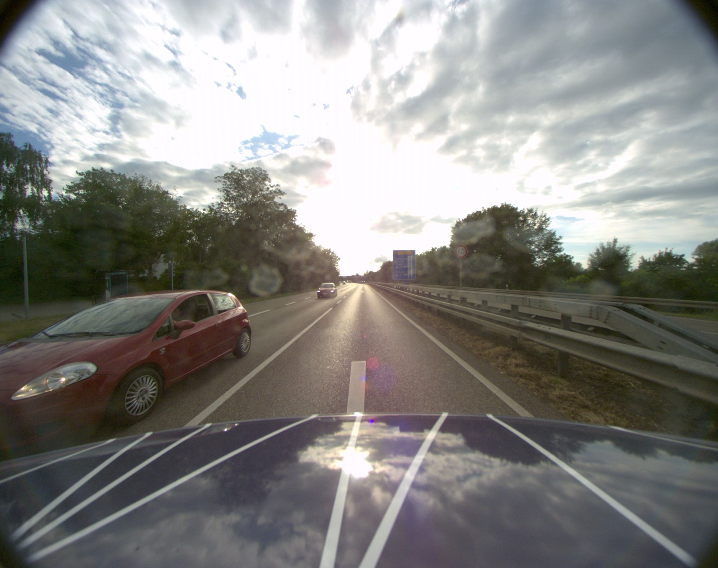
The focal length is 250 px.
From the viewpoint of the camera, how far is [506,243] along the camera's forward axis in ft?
96.8

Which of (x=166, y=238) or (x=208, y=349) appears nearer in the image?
(x=208, y=349)

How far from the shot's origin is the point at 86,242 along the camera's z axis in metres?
25.1

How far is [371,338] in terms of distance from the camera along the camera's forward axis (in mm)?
7220

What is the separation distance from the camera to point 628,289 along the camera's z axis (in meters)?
26.4

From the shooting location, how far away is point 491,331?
5.27m

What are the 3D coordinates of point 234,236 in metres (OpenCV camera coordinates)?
(-17.02, -6.83, 34.05)

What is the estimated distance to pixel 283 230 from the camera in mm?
40664

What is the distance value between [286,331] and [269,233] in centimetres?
3096

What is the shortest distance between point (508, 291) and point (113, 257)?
43.4 meters

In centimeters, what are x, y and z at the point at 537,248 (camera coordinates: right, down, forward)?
(2000, -432, 2843)

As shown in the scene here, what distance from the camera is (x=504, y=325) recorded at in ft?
17.0

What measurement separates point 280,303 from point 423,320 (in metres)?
14.1

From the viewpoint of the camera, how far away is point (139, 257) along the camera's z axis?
28672mm

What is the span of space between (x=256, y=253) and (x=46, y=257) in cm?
1782

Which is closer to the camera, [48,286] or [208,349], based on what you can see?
[208,349]

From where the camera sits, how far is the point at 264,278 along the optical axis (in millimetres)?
33425

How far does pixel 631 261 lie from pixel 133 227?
192ft

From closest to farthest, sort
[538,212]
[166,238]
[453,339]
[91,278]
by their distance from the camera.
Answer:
[453,339]
[91,278]
[538,212]
[166,238]

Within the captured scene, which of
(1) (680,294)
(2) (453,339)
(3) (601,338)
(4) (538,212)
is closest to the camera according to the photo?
(3) (601,338)

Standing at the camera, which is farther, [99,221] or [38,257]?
[99,221]

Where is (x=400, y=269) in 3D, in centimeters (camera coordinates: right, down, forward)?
(443, -185, 2767)

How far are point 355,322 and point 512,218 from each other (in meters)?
30.8
